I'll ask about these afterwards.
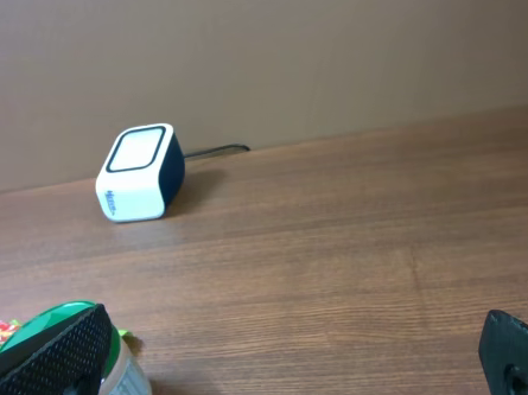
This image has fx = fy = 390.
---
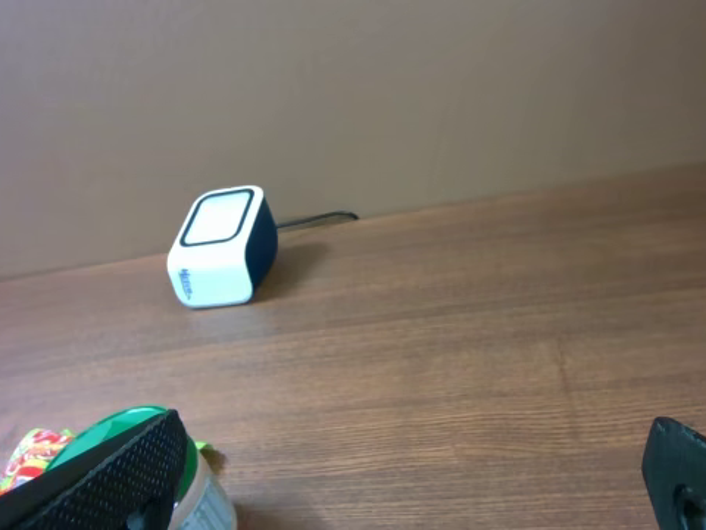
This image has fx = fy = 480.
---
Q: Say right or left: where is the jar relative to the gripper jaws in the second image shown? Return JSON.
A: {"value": "left"}
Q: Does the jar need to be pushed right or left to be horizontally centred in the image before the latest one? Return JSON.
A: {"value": "right"}
